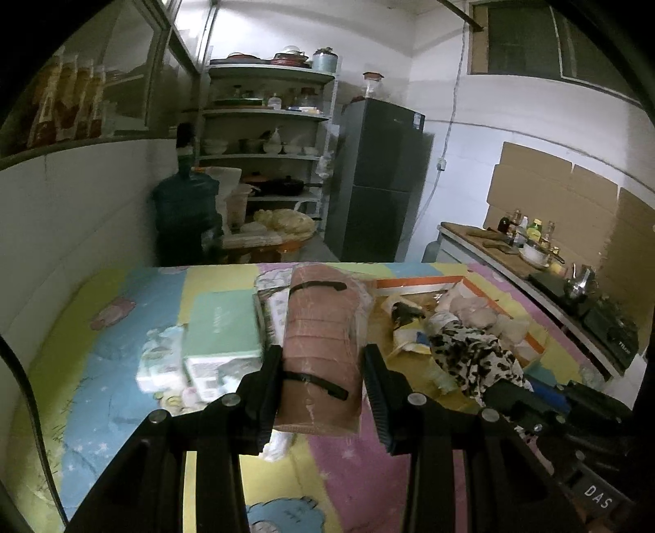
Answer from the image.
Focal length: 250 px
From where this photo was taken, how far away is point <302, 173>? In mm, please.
Close to 2044 millimetres.

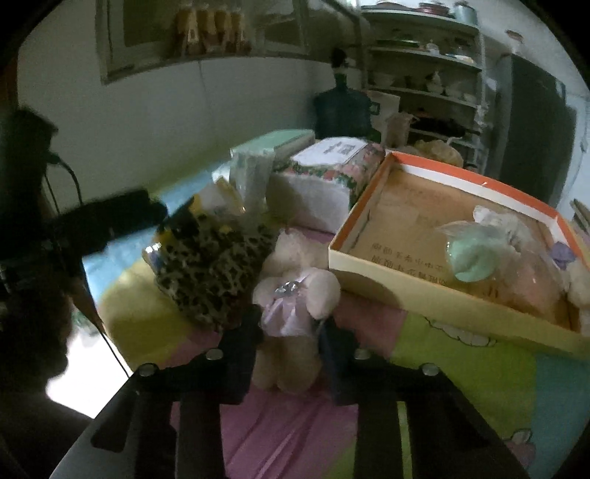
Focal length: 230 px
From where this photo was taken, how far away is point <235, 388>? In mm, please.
Close to 65 millimetres.

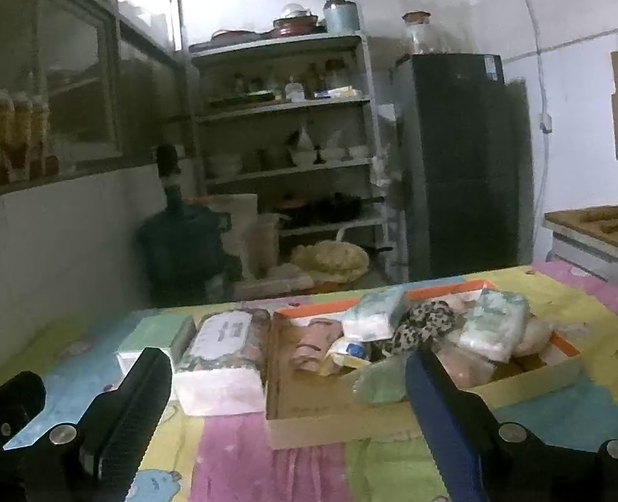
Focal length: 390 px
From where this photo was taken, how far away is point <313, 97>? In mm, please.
Close to 2221 millimetres.

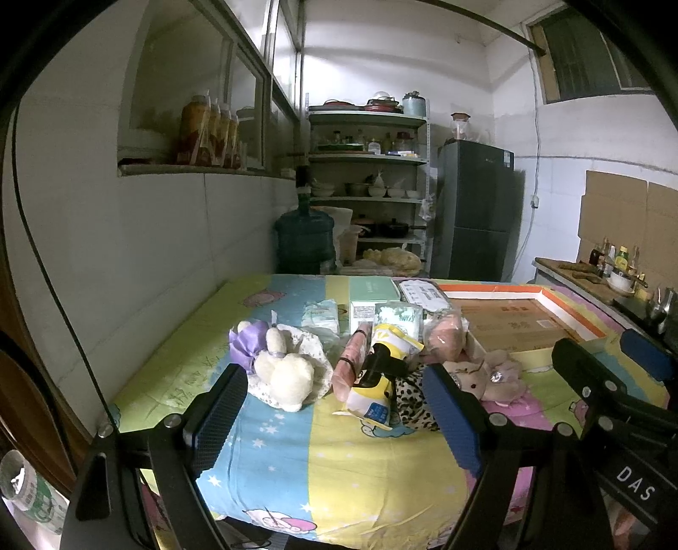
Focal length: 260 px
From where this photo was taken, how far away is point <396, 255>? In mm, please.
Close to 1413 millimetres.

